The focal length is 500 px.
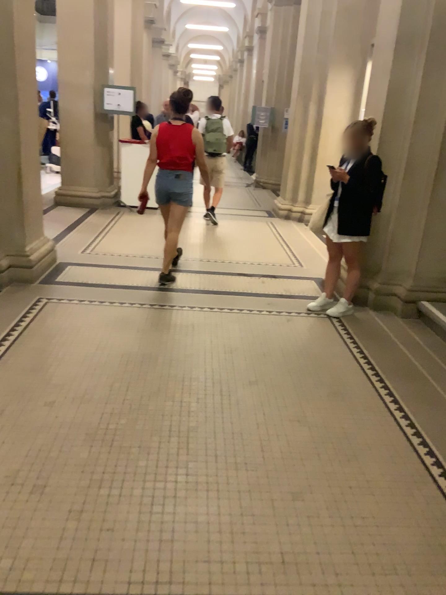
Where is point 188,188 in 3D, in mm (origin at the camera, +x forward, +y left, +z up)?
(4445, 304, 918)

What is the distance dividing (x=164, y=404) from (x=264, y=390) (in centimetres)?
59

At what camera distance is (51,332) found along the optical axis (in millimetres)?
3410

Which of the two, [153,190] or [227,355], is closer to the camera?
[227,355]

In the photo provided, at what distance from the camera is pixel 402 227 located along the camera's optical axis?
4.20 metres

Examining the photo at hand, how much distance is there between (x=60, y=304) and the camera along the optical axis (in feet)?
12.9

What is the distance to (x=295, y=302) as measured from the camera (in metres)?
4.33

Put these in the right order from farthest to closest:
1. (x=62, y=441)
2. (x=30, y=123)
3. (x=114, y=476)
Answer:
(x=30, y=123)
(x=62, y=441)
(x=114, y=476)

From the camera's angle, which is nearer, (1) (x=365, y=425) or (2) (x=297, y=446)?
(2) (x=297, y=446)

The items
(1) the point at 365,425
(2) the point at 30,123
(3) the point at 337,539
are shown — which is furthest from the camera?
(2) the point at 30,123

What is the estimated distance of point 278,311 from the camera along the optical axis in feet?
13.4

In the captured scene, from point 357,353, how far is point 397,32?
101 inches

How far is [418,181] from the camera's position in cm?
402

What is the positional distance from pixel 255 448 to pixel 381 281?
8.40 feet

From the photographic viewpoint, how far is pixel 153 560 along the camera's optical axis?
1.71m

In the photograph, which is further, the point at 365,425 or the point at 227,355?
the point at 227,355

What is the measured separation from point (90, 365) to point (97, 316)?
80 centimetres

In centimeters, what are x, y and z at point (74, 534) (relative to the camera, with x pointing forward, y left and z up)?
(178, 53, -87)

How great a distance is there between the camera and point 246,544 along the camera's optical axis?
180cm

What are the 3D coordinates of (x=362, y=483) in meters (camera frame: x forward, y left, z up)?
(2.15, -0.61, -0.83)

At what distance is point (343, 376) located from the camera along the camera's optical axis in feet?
10.2

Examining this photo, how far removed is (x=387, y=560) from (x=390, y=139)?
130 inches

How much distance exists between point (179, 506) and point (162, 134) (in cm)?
325
